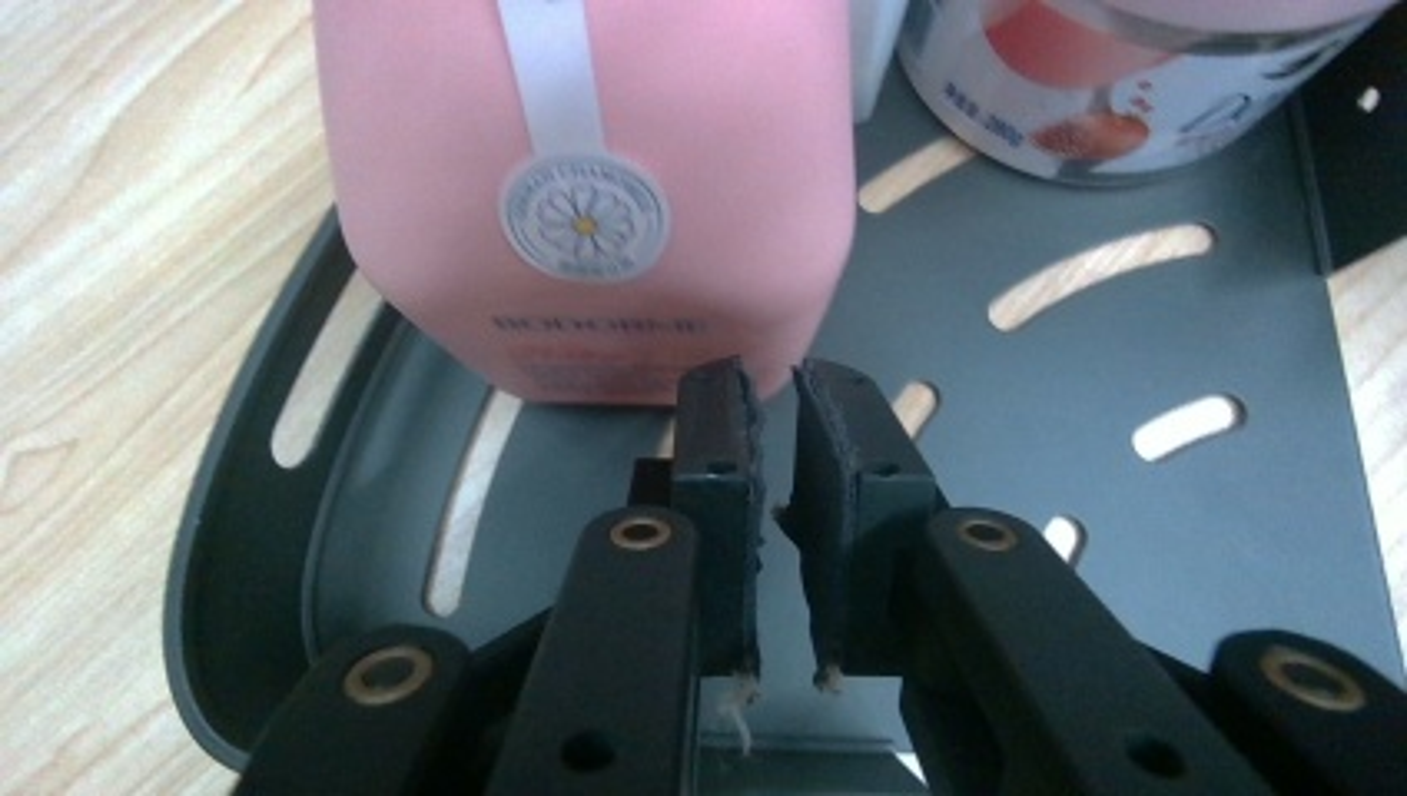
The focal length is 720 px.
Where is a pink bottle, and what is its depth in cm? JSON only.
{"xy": [592, 157], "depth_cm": 9.1}
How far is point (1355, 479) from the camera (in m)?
0.149
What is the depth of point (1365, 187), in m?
0.151
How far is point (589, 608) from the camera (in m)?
0.062
